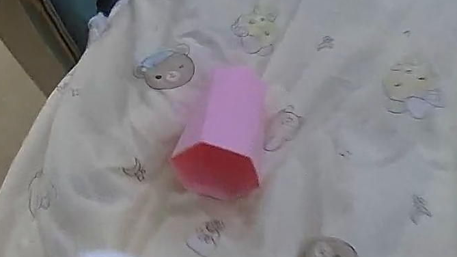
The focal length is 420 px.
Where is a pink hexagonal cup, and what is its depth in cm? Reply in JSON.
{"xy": [215, 158], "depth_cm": 29.1}
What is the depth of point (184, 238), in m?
0.315
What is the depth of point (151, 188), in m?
0.340
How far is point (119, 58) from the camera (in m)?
0.394
